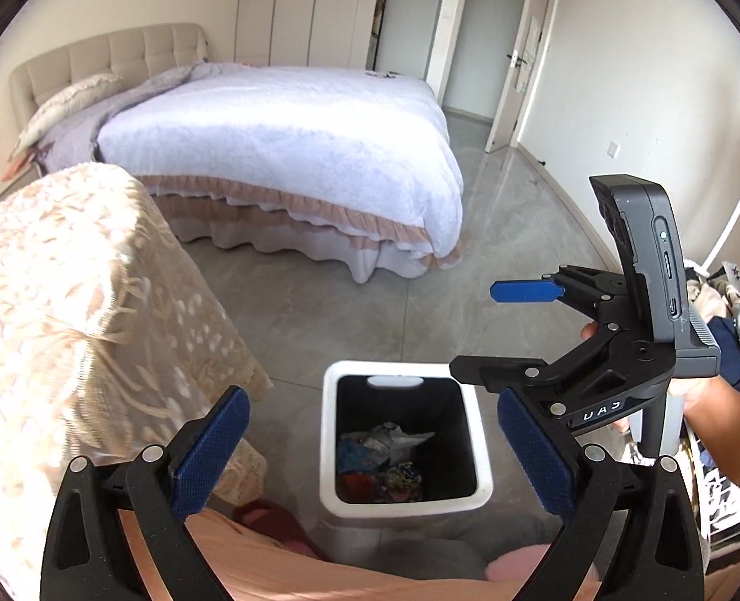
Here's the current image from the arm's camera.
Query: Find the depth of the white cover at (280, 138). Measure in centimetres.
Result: Close to 66.7 centimeters.
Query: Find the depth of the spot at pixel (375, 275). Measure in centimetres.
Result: Close to 97.3 centimeters.
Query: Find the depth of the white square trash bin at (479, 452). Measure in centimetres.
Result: Close to 33.6 centimeters.
